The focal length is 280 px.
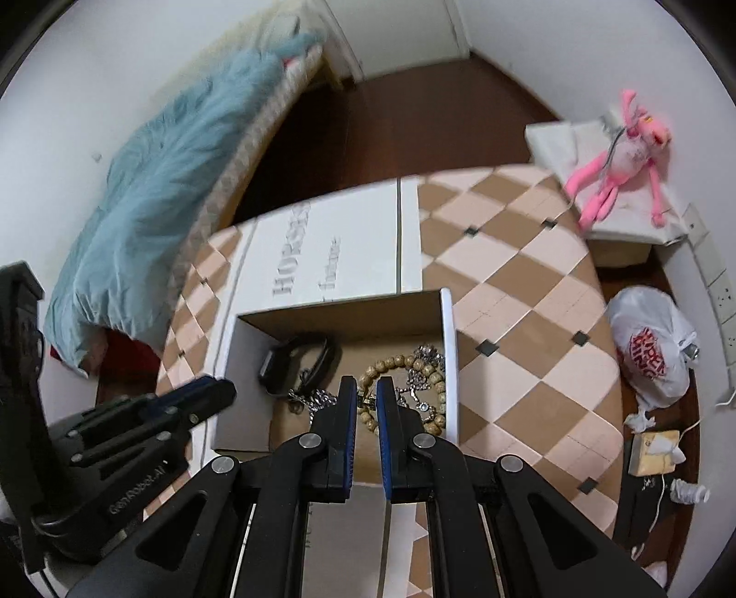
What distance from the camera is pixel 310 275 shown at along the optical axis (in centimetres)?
31.3

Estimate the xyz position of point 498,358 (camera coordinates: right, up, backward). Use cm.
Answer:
(10.5, -3.6, -20.7)

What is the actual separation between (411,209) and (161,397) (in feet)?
0.970

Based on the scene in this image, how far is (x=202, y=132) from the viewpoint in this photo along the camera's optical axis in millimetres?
536

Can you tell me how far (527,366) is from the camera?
19.5cm

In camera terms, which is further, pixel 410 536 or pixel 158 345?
pixel 158 345

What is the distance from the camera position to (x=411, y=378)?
0.224 metres

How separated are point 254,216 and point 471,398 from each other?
1296 mm

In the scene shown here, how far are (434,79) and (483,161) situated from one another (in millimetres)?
1018

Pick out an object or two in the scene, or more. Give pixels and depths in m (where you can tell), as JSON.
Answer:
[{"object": "black band", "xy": [299, 357]}, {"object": "small gold earring", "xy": [367, 401], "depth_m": 0.228}, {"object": "open white cardboard box", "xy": [449, 359], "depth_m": 0.152}, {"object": "white plastic bag", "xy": [649, 354]}, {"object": "wooden bead bracelet", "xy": [396, 366]}, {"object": "pink plush toy", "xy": [617, 157]}]

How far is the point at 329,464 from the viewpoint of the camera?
0.232 ft

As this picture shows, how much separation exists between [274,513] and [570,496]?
0.709 ft

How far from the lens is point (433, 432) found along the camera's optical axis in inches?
7.61

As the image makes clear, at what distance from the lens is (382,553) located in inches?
6.65

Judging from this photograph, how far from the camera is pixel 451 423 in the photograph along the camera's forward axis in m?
0.137

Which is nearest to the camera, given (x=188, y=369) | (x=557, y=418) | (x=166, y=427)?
(x=166, y=427)

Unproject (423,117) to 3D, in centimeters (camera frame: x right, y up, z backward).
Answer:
(28.4, 96.0, -113.3)

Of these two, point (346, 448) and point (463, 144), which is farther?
point (463, 144)
